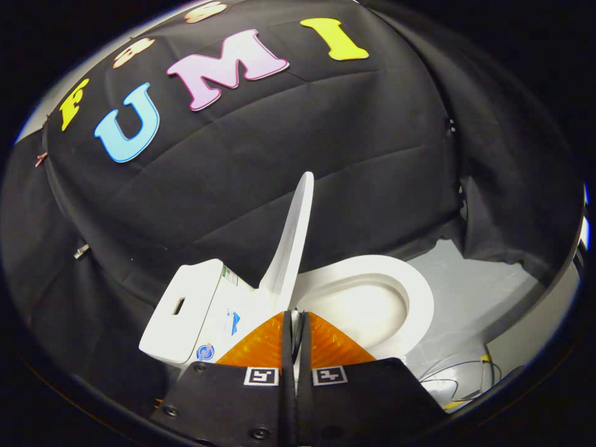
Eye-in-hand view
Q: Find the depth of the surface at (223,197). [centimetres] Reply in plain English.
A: The camera is 69.7 cm from the surface at (223,197).
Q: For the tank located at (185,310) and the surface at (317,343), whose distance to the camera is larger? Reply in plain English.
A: The tank located at (185,310) is further.
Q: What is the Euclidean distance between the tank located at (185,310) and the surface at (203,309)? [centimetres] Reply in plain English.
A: About 6.2 cm apart.
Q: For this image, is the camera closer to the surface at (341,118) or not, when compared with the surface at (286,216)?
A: Yes.
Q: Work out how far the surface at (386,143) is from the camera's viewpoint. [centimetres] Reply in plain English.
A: Around 65.1 cm.
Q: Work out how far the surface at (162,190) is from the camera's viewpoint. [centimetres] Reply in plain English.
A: About 64.4 cm.
